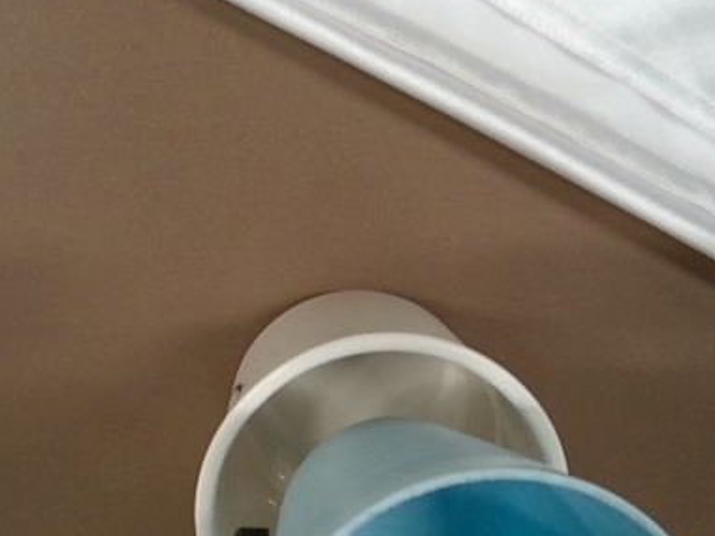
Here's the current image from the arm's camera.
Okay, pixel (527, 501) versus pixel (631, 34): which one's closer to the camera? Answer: Pixel (527, 501)
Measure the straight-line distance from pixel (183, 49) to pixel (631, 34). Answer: 147 millimetres
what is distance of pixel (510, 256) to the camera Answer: 262 millimetres
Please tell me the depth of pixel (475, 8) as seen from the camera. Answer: 243 millimetres
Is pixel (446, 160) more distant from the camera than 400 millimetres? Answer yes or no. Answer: No
